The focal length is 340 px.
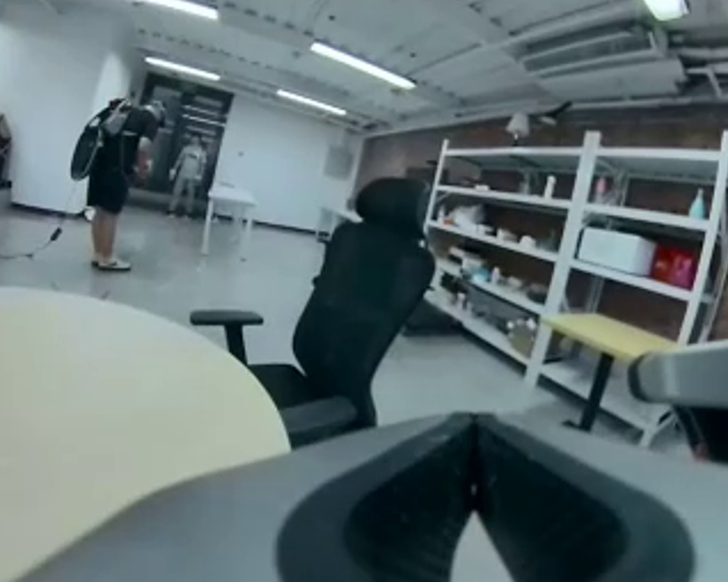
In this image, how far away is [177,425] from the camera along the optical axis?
0.470 m

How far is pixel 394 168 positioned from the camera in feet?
17.101

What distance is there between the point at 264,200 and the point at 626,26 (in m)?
5.414

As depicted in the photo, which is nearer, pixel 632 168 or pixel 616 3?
pixel 616 3

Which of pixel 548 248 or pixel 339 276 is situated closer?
pixel 339 276

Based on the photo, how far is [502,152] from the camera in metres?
2.598

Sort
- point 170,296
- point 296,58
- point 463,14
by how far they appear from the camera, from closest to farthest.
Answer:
point 463,14 → point 170,296 → point 296,58

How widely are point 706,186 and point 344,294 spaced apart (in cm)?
242.7

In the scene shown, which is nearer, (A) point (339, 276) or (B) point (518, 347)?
(A) point (339, 276)

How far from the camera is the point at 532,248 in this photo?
2.311 metres

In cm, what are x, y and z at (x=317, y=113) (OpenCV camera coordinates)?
(-85.7, -281.2, 525.2)

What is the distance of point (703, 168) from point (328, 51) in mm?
3260

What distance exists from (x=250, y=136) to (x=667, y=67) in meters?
5.589

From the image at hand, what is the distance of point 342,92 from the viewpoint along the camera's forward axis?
4843 mm

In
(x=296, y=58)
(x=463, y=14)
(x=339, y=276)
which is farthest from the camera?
(x=296, y=58)

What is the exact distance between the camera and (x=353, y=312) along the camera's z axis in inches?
40.03

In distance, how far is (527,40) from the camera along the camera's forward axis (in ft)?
7.161

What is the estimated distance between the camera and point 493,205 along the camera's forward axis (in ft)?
11.082

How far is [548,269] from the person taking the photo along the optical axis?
2.756 metres

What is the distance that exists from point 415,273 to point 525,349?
1830mm

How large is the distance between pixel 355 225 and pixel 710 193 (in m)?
2.333

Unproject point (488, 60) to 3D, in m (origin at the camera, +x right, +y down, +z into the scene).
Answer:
(1.119, -2.265, 2.776)

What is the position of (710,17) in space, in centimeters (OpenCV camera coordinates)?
(198.0, -166.0, 99.4)
